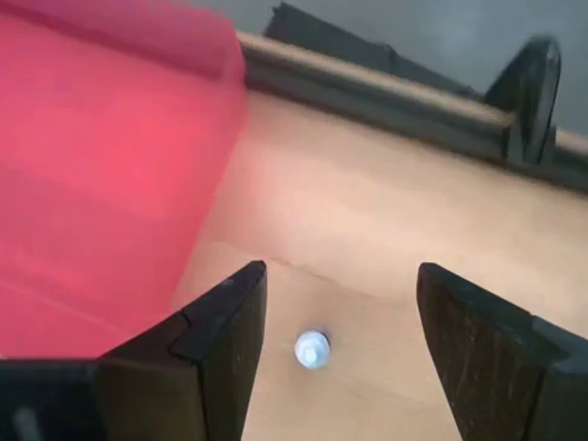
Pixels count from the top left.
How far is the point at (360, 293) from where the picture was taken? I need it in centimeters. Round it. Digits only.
24
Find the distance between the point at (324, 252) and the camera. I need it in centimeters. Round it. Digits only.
24
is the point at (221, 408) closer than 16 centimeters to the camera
Yes
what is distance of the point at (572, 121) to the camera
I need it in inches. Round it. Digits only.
9
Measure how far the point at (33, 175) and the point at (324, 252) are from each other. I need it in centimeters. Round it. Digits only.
20
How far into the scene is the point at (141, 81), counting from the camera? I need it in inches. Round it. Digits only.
11
